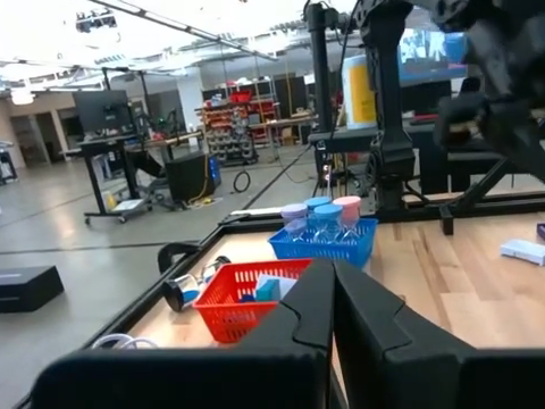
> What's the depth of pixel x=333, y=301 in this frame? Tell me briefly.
The camera is separated from pixel x=333, y=301 by 0.080 metres.
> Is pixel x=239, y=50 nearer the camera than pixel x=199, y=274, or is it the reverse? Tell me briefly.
Of pixel x=239, y=50 and pixel x=199, y=274, the one in front from the camera's view is pixel x=199, y=274.
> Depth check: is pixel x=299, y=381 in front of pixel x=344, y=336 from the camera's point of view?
Yes.
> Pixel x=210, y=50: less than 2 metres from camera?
No.
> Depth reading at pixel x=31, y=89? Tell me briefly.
Pixel x=31, y=89 is at a depth of 4.660 metres.
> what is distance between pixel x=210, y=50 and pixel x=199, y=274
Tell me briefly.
The 3D distance between pixel x=210, y=50 and pixel x=199, y=274 comes to 4.582 metres.
